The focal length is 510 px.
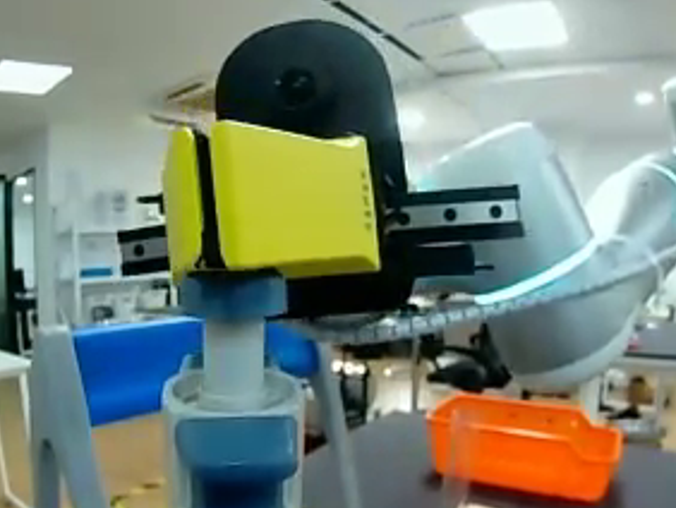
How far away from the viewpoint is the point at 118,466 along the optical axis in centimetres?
235.7

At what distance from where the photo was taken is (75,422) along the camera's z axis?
0.280 m

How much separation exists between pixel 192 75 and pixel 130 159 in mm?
1703

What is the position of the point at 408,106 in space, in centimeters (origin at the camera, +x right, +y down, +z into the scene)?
(70.8, -140.4, 470.3)

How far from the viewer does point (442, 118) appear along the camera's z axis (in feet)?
16.752

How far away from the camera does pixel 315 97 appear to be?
178mm

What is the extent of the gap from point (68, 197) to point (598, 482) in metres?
5.009

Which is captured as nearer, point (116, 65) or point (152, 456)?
point (152, 456)

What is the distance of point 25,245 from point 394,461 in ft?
19.127

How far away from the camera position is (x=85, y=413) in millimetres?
287

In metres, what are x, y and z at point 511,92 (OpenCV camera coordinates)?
(1.575, -1.445, 4.187)

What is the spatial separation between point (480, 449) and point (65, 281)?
4750 mm

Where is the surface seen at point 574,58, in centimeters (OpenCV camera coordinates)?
(191.7, -157.0, 352.3)

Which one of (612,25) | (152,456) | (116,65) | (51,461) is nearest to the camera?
(51,461)

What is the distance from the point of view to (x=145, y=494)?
2.048 metres

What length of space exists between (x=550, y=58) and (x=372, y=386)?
2.875 meters

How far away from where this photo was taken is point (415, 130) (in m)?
5.625

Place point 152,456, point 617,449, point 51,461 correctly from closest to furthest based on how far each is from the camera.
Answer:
1. point 51,461
2. point 617,449
3. point 152,456

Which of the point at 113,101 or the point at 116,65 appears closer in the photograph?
the point at 116,65

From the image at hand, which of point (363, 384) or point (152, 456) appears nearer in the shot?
point (152, 456)

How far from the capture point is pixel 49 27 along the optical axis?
100.89 inches

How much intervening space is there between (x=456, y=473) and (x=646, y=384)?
395.6cm

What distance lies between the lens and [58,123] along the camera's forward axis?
14.630 ft
